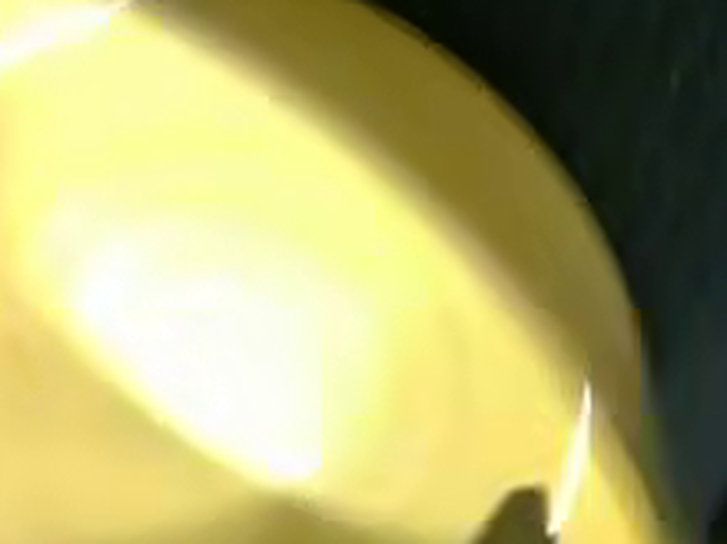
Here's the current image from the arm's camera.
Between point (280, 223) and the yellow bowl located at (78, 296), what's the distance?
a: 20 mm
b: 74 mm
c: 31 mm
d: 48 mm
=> c
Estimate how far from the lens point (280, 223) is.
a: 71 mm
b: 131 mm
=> b
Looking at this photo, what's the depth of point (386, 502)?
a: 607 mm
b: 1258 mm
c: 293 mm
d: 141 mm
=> d
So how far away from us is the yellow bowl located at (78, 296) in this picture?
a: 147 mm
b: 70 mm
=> a
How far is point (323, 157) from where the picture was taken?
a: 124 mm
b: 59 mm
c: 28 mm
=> a
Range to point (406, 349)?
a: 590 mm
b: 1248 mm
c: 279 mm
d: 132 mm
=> d
